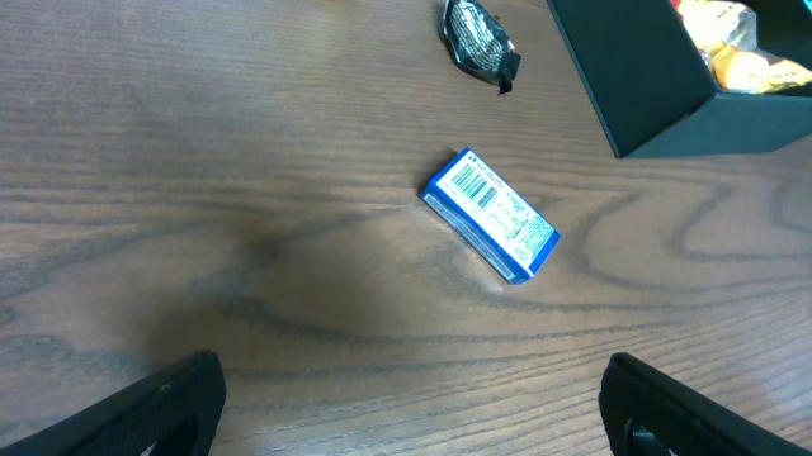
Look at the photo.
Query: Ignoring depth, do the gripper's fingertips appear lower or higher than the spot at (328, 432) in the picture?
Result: The gripper's fingertips are higher in the picture.
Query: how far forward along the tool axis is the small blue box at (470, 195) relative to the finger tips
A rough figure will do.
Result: Estimated 14 cm.
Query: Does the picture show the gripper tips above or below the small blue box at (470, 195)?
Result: The gripper tips appear below the small blue box at (470, 195) in the picture.
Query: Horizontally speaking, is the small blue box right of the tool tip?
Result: Yes
